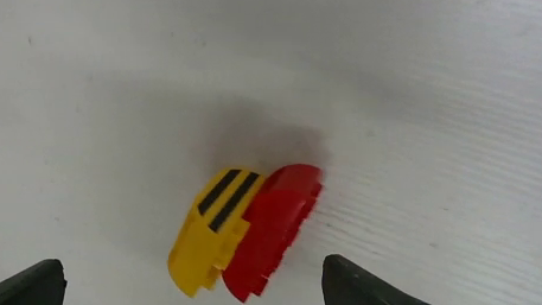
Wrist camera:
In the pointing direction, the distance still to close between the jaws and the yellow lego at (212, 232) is 2.6 cm.
